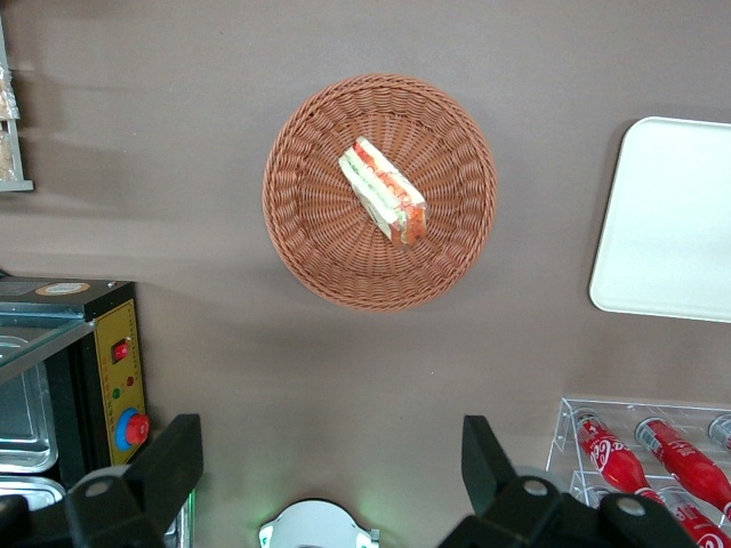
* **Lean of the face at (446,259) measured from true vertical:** 38°
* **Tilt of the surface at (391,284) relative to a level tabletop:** 48°
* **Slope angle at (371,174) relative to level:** 50°
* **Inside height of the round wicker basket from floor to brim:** 4 centimetres
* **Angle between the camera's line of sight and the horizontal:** 76°
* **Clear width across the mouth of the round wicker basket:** 28 centimetres
